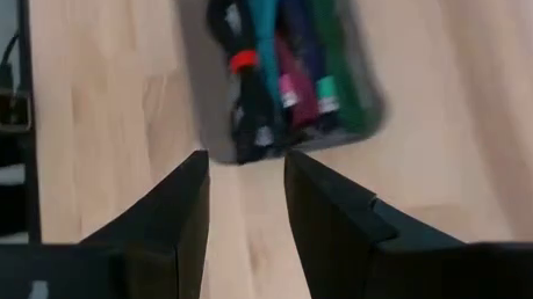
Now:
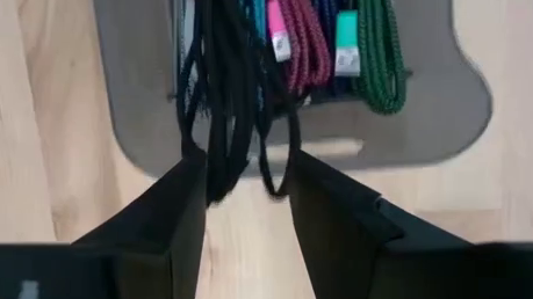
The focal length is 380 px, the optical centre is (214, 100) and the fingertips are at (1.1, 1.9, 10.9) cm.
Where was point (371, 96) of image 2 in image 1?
[346, 123]
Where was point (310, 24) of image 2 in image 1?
[305, 85]
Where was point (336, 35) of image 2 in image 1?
[320, 90]
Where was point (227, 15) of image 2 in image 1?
[253, 80]
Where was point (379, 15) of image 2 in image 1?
[344, 75]
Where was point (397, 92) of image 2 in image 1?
[361, 119]
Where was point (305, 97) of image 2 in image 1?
[311, 132]
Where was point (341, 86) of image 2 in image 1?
[329, 122]
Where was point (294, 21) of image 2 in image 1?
[295, 85]
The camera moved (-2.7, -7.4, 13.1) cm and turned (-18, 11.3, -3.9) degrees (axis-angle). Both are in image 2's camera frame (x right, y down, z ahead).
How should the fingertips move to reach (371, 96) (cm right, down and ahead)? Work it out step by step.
In image 1: (346, 123)
Lens distortion: small
Without the rotation = (346, 123) rotated by (18, -11.3, 3.9) degrees = (271, 9)
Disparity in x = 271 − 371 = -100 px
Pixels from centre = 271 − 214 = 57 px
Depth = (focal length × move right − pixels from centre × move ahead) / disparity = (380 × (-2.7) − 57 × 13.1) / (-100) = (-1026 − 746.7) / (-100) = -1772.7 / (-100) = 17.7 cm
Right of the camera = (x − centre x) × depth / focal length = (371 − 214) × 17.7 / 380 = 7.3 cm
Down from the camera = (y − centre y) × depth / focal length = (96 − 100) × 17.7 / 380 = -0.2 cm
Offset = (right, down, depth) − fingertips = (7.3, -0.2, 17.7) − (1.1, 1.9, 10.9) = (6.2, -2.1, 6.8) cm
Would closing now pinch that exact spot? no
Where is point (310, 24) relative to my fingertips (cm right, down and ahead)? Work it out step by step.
In image 1: (305, 85)
Lens distortion: small
Without the rotation = (305, 85) rotated by (18, -11.3, 3.9) degrees = (236, -34)
Disparity in x = 236 − 310 = -74 px
Pixels from centre = 236 − 214 = 22 px
Depth = (focal length × move right − pixels from centre × move ahead) / disparity = (380 × (-2.7) − 22 × 13.1) / (-74) = (-1026 − 288.2) / (-74) = -1314.2 / (-74) = 17.8 cm
Right of the camera = (x − centre x) × depth / focal length = (310 − 214) × 17.8 / 380 = 4.5 cm
Down from the camera = (y − centre y) × depth / focal length = (24 − 100) × 17.8 / 380 = -3.6 cm
Offset = (right, down, depth) − fingertips = (4.5, -3.6, 17.8) − (1.1, 1.9, 10.9) = (3.4, -5.5, 6.9) cm
Would closing now pinch that exact spot? no
